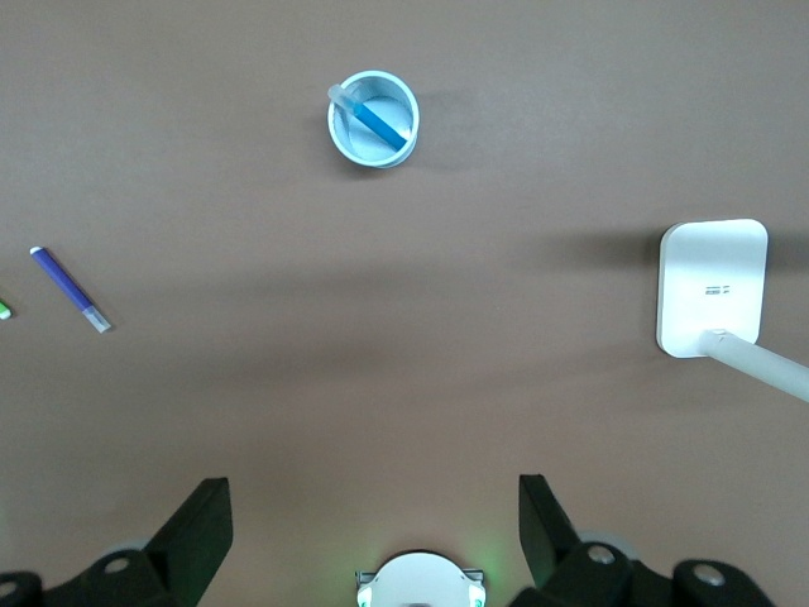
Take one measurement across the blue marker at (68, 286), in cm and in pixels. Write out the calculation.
True span ≈ 13.1 cm
Edge pixels: (34, 247), (106, 330)
Span in the image = √((106 − 34)² + (330 − 247)²) = 110 px
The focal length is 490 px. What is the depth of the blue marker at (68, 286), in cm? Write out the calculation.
Depth = focal length × true span ÷ span in the image = 490 × 13.1 ÷ 110 = 58.4 cm
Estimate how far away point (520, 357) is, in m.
0.634
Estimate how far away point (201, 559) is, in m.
0.127
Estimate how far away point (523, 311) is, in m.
0.619
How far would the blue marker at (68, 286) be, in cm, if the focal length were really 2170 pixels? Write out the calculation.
Depth = focal length × true span ÷ span in the image = 2170 × 13.1 ÷ 110 = 258.4 cm
